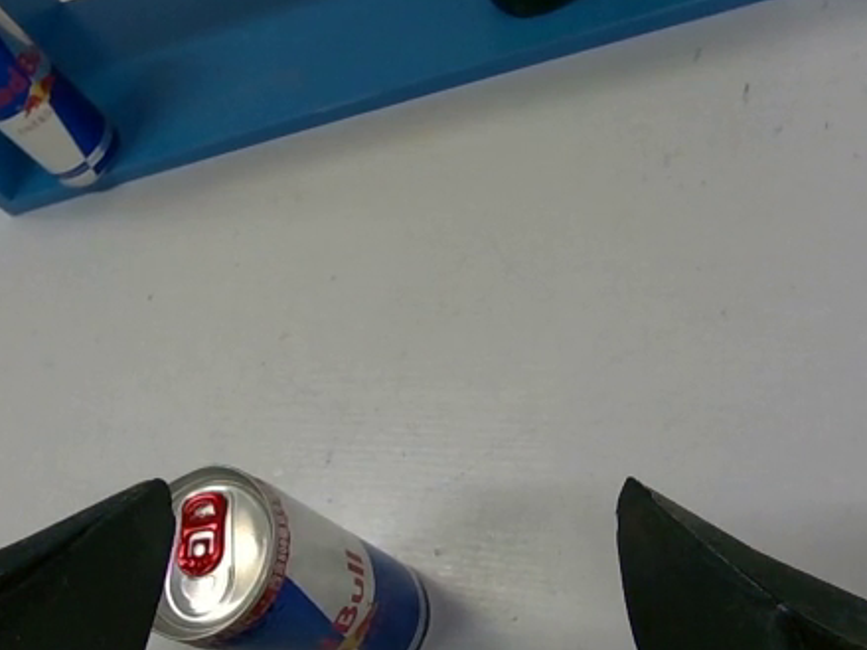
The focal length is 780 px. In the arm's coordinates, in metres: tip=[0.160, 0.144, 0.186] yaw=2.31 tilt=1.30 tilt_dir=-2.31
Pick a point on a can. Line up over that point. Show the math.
Can: at (295, 587)
Spot straight below the gripper: (571, 629)
Gap right in the picture ≈ -0.059 m
Gap up in the picture ≈ 0.001 m
Picture right, in the arm's axes = (cos(yaw), sin(yaw)) = (cos(2.31), sin(2.31)) = (-0.674, 0.739)
Picture up, in the arm's axes = (-sin(yaw), cos(yaw)) = (-0.739, -0.674)
Move = gap right × picture right + gap up × picture up = -0.059 × (-0.674, 0.739) + 0.001 × (-0.739, -0.674) = (0.039, -0.044) m
Goal = tip + move = (0.160, 0.144) + (0.039, -0.044) = (0.199, 0.100) m
Distance to move = √(0.039² + (-0.044)²) = 0.059 m
Already lined up (within 0.02 m)? 0.059 ≥ 0.02, so no
